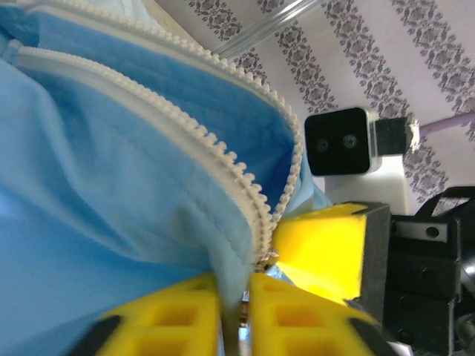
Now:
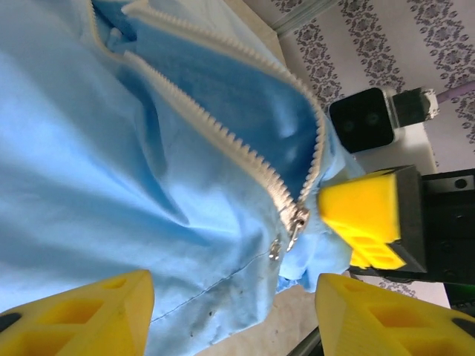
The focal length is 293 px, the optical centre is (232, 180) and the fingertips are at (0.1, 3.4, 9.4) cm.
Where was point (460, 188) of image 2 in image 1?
[430, 237]
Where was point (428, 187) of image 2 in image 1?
[396, 229]
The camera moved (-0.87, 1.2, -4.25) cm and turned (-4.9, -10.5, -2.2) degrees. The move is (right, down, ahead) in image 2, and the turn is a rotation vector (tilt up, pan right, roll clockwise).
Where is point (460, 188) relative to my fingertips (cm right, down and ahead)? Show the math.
In image 1: (430, 237)
Lens distortion: small
Without the rotation = (430, 237) rotated by (4.9, 10.5, 2.2) degrees = (514, 228)
Parallax in x = 514 - 460 = 54 px
Pixels from centre = 514 - 232 = 282 px
Depth = (focal length × move right - pixels from centre × move ahead) / parallax = (293 × (-0.87) - 282 × (-4.25)) / 54 = (-254.91 - (-1198.5)) / 54 = 943.59 / 54 = 17.5 cm
Right of the camera ≈ 13.8 cm
Down from the camera ≈ 0.5 cm
Offset = (right, down, depth) - fingertips = (13.8, 0.5, 17.5) - (0.1, 3.4, 9.4) = (13.7, -2.9, 8.1) cm
Would the fingertips close on that exact spot? no
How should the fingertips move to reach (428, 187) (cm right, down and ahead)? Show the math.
In image 1: (396, 229)
Lens distortion: small
Without the rotation = (396, 229) rotated by (4.9, 10.5, 2.2) degrees = (471, 216)
Parallax in x = 471 - 428 = 43 px
Pixels from centre = 471 - 232 = 239 px
Depth = (focal length × move right - pixels from centre × move ahead) / parallax = (293 × (-0.87) - 239 × (-4.25)) / 43 = (-254.91 - (-1015.75)) / 43 = 760.84 / 43 = 17.7 cm
Right of the camera ≈ 12.0 cm
Down from the camera ≈ 0.4 cm
Offset = (right, down, depth) - fingertips = (12.0, 0.4, 17.7) - (0.1, 3.4, 9.4) = (11.9, -3.0, 8.3) cm
Would the fingertips close on that exact spot? no
